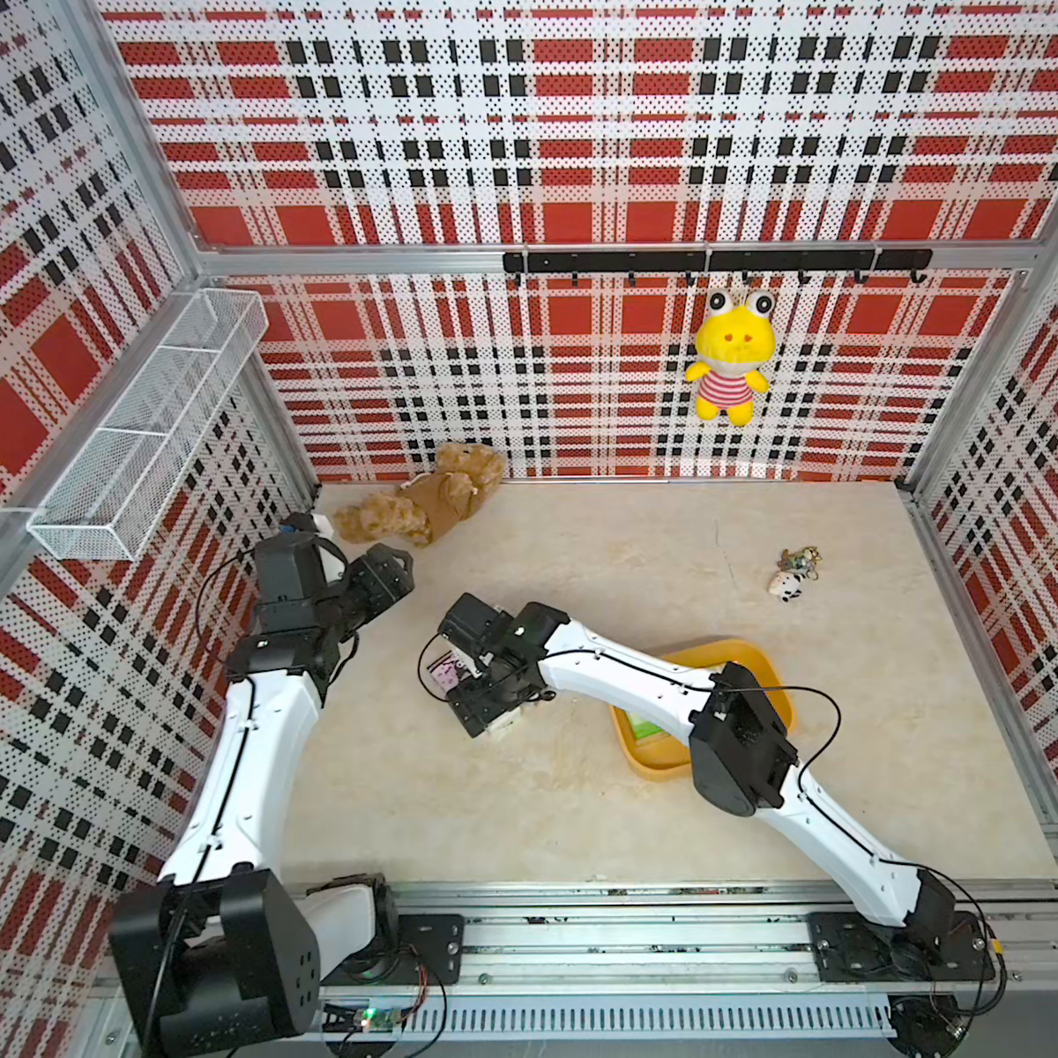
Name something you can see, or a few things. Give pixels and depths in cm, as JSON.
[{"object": "fox figure keychain", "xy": [808, 560], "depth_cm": 110.2}, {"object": "white wire mesh basket", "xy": [100, 507], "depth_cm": 69.3}, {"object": "yellow frog plush striped shirt", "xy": [734, 338], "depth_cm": 92.6}, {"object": "white black cow plush", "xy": [787, 586], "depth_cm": 106.3}, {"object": "small electronics board", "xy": [370, 1017], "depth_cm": 70.3}, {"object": "aluminium base rail", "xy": [718, 964], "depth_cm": 74.5}]
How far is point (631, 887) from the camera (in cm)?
81.6
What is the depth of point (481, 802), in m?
0.866
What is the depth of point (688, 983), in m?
0.736
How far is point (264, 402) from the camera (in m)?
1.084
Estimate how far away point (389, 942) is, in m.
0.679
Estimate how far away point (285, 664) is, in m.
0.552
